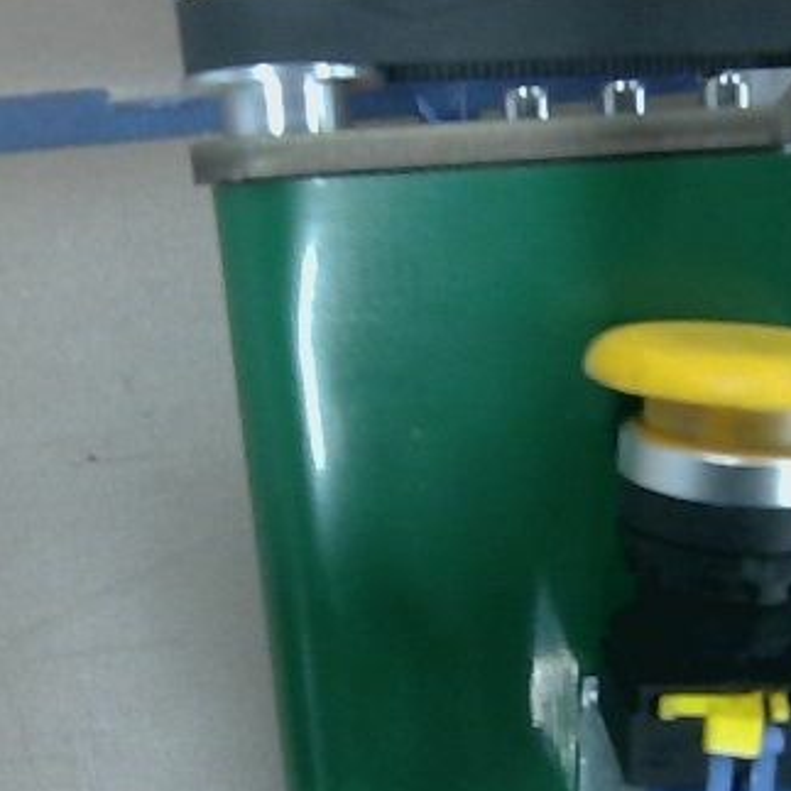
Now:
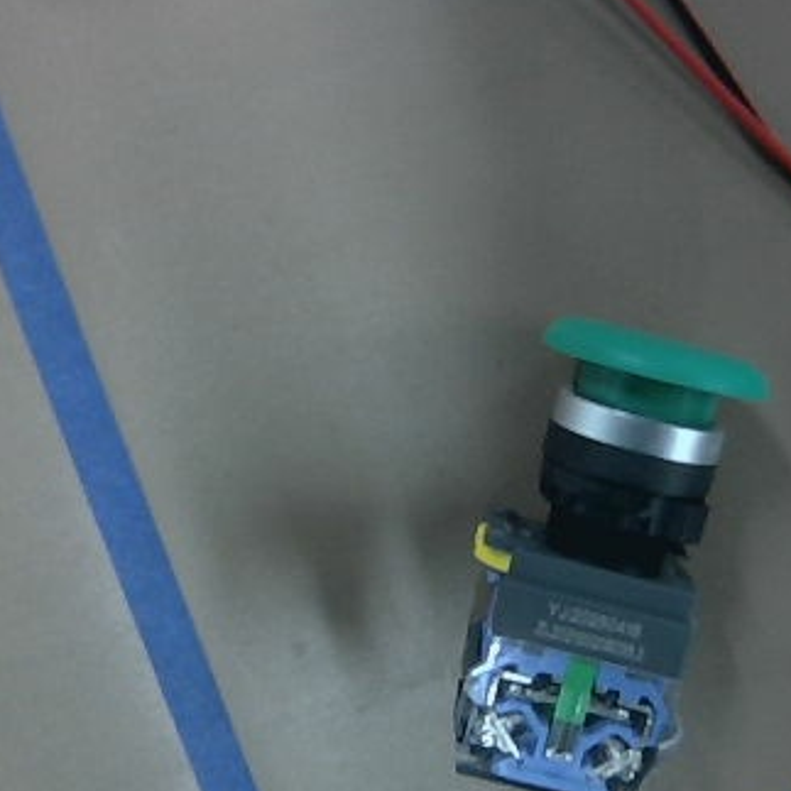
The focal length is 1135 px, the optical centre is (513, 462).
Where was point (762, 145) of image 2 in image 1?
out of view
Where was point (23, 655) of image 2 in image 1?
out of view
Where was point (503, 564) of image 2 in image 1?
out of view
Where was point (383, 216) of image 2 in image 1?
out of view
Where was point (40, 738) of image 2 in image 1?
out of view
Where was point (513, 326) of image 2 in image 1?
out of view
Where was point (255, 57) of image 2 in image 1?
out of view
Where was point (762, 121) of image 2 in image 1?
out of view
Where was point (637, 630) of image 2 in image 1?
out of view
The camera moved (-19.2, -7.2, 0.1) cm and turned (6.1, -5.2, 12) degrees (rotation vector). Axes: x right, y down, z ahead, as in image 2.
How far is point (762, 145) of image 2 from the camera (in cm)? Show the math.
In image 1: out of view, so can't triangulate
Depth ≈ 20.8 cm
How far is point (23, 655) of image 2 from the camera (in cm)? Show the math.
In image 1: out of view, so can't triangulate
Depth ≈ 21.1 cm
